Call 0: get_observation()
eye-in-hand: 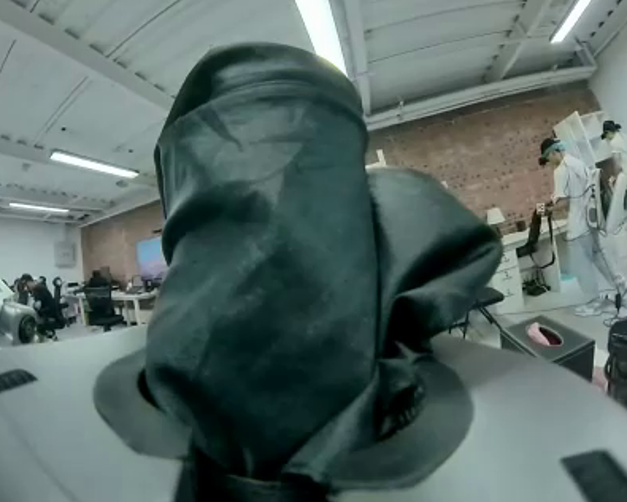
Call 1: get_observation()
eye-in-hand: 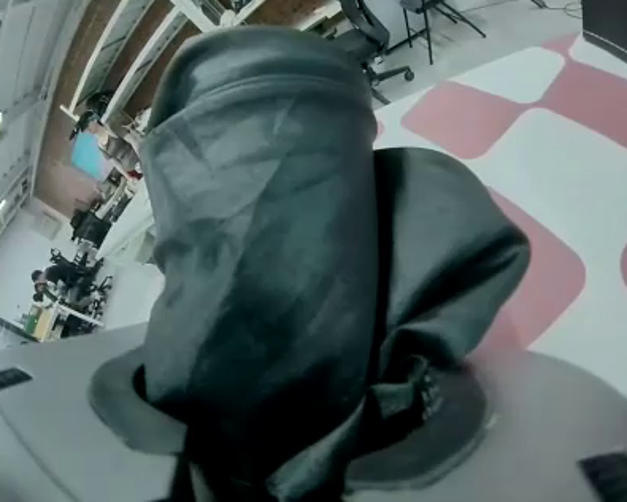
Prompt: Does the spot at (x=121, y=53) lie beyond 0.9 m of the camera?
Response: Yes

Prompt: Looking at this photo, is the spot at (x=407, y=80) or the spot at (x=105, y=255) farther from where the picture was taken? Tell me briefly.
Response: Probably the spot at (x=407, y=80).

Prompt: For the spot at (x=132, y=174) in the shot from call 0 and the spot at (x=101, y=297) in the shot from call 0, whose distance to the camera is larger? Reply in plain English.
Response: The spot at (x=101, y=297) in the shot from call 0, by depth.

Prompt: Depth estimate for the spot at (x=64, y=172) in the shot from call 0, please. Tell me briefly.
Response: Looks like 2.76 m.

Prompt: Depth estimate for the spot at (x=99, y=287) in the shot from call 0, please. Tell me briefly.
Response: Looks like 3.54 m.

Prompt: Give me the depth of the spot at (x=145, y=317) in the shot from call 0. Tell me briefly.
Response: Depth: 4.17 m.

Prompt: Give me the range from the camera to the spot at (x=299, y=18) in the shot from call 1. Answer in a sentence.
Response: It's 1.75 m away.

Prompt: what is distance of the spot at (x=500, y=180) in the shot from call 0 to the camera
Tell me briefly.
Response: Around 2.79 m.

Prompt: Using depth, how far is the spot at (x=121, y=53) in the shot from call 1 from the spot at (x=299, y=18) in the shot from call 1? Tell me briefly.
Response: About 2.28 m.

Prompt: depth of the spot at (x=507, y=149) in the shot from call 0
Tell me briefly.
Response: Approximately 2.72 m.

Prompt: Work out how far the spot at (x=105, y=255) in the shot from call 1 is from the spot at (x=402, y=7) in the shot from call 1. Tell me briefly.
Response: 2.67 m

